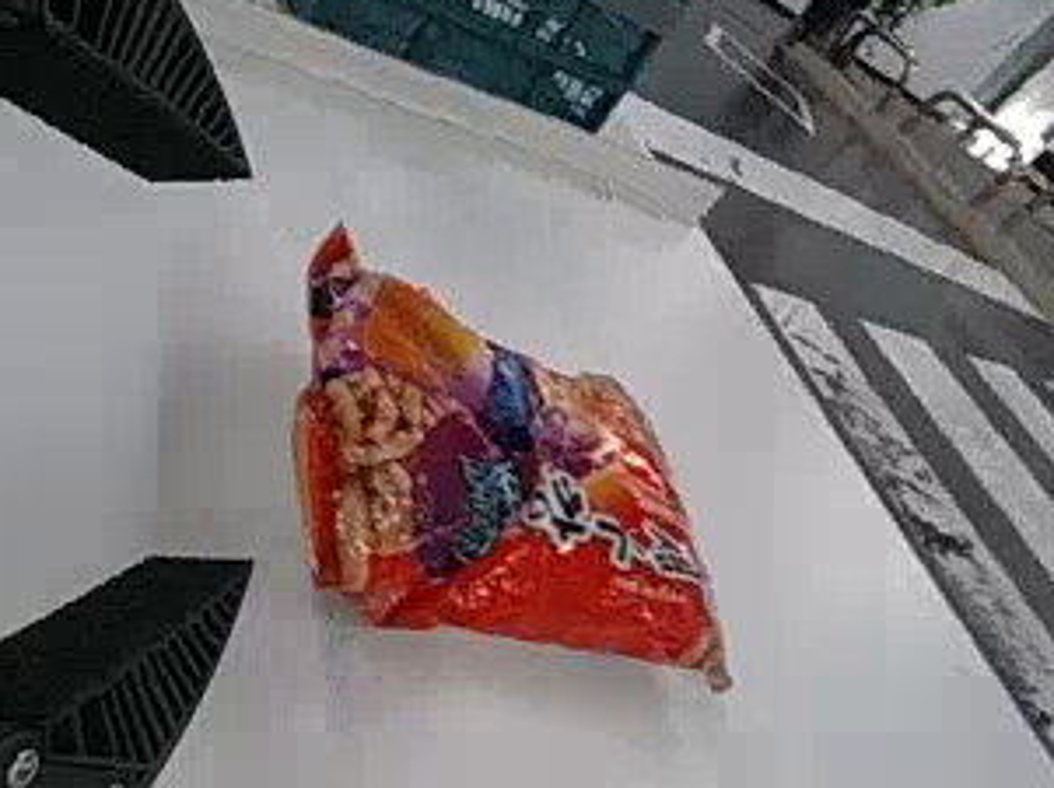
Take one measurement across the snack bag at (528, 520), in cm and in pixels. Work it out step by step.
Actual size ≈ 18.7 cm
Edge pixels: (302, 394), (715, 625)
Apparent size = √((715 − 302)² + (625 − 394)²) = 473 px
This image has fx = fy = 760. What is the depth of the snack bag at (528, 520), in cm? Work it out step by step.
Distance = focal length × actual size / apparent size = 760 × 18.7 / 473 = 30.0 cm
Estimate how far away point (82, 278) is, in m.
0.320
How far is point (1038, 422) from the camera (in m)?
3.719
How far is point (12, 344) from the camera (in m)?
0.282
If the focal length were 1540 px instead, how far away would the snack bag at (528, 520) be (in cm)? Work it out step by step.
Distance = focal length × actual size / apparent size = 1540 × 18.7 / 473 = 60.9 cm
